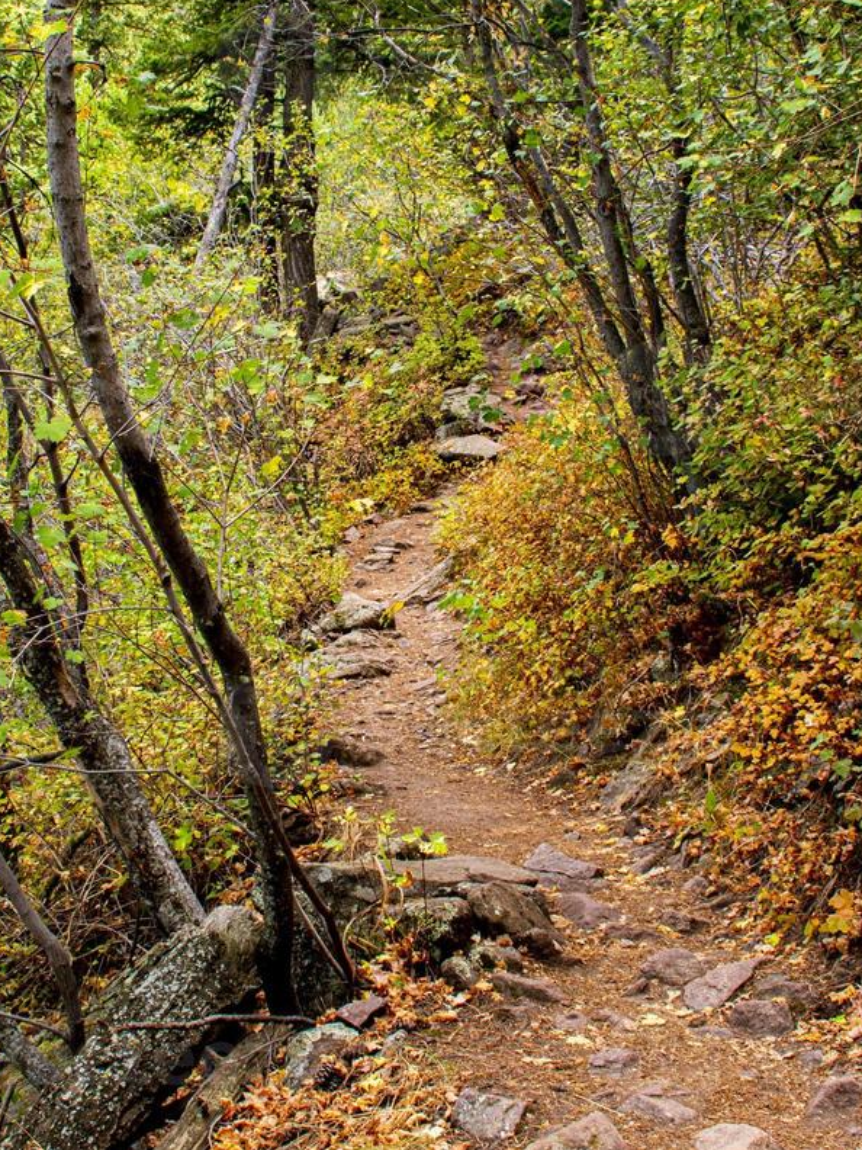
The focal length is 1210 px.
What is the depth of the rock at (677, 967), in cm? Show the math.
Opposite edges: (640, 966), (707, 966)
Real size: about 30.0 cm
Apparent size = 707 - 640 = 67 px
Depth = focal length * real size / apparent size = 1210 * 30.0 / 67 = 541.8 cm
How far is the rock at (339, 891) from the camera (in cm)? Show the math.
Opposite edges: (309, 886), (384, 886)
Real size: about 37.2 cm
Apparent size = 384 - 309 = 75 px
Depth = focal length * real size / apparent size = 1210 * 37.2 / 75 = 600.2 cm
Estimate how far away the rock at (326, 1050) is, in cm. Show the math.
Opposite edges: (285, 1083), (357, 1030)
Real size: about 37.1 cm
Apparent size = sqrt((357 - 285)^2 + (1083 - 1030)^2) = 89 px
Depth = focal length * real size / apparent size = 1210 * 37.1 / 89 = 504.4 cm
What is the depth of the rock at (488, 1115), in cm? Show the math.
Opposite edges: (452, 1105), (520, 1122)
Real size: about 25.6 cm
Apparent size = sqrt((520 - 452)^2 + (1122 - 1105)^2) = 70 px
Depth = focal length * real size / apparent size = 1210 * 25.6 / 70 = 442.5 cm
